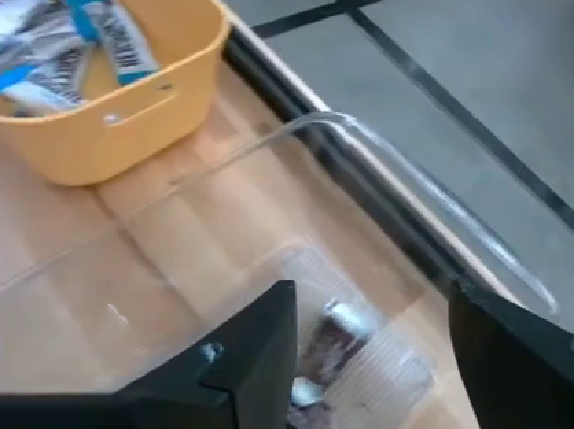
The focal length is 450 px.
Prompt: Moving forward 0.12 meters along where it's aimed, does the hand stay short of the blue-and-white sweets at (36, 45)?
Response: yes

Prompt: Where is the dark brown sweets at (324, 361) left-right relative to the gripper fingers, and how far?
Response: left by 0.022 meters

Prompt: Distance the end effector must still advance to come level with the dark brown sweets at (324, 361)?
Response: 0.113 meters

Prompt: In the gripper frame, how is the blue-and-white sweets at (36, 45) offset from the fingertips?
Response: left by 0.215 meters, up by 0.065 meters, forward by 0.221 meters

